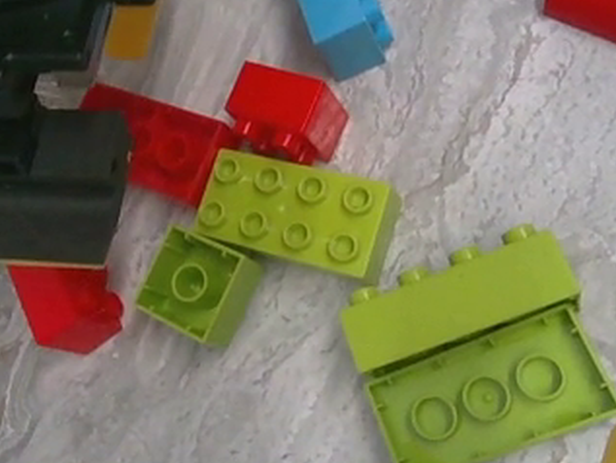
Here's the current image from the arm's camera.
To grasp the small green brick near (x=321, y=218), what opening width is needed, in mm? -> Around 31 mm across.
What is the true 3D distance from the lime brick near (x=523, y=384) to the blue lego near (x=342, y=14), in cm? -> Somewhere around 12.7 cm.
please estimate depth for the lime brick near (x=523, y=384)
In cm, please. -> It's roughly 21.4 cm from the lens.
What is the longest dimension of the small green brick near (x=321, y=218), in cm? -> It comes to about 6.4 cm.
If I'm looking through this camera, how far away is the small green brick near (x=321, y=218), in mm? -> 248 mm, roughly.
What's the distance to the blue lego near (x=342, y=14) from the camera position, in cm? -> 25.4 cm.
